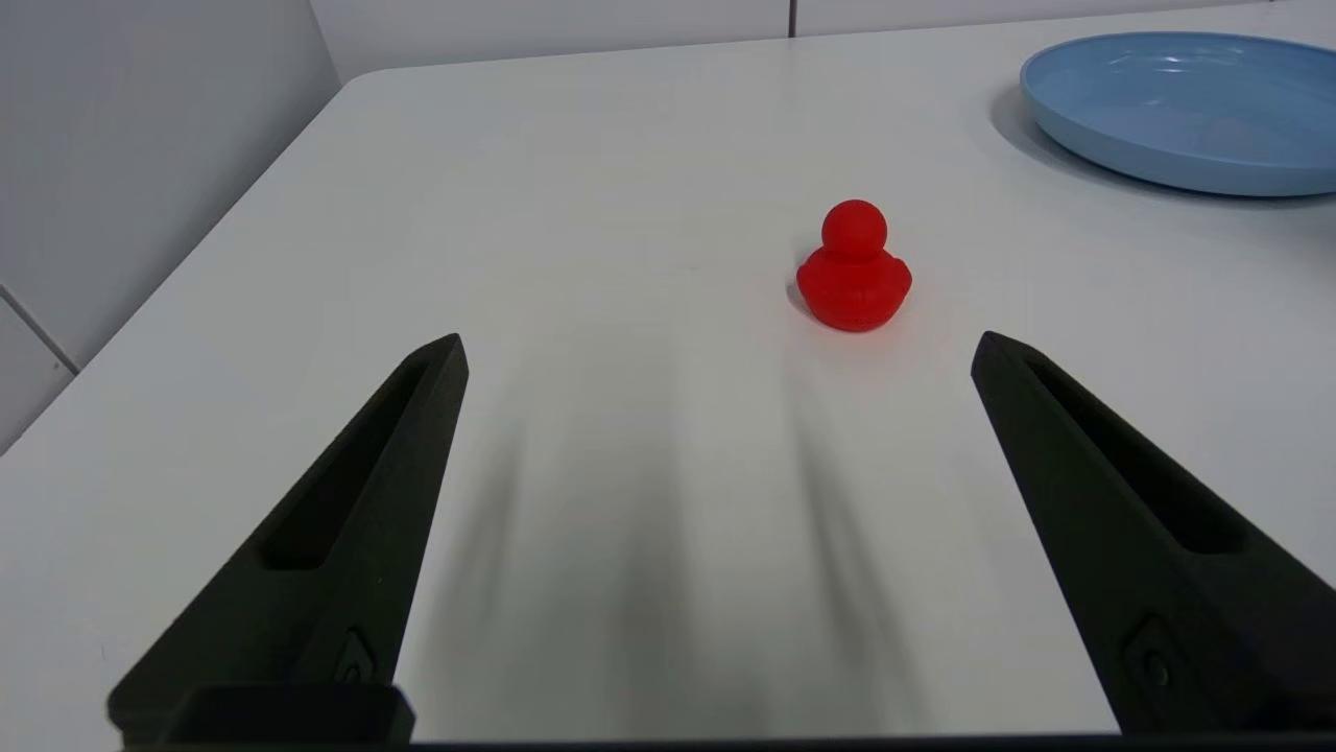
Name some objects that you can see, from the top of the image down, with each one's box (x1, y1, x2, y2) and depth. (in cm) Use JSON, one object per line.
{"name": "blue plastic plate", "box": [1021, 32, 1336, 196], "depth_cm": 40.1}
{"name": "red rubber duck", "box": [796, 199, 912, 332], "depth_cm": 26.7}

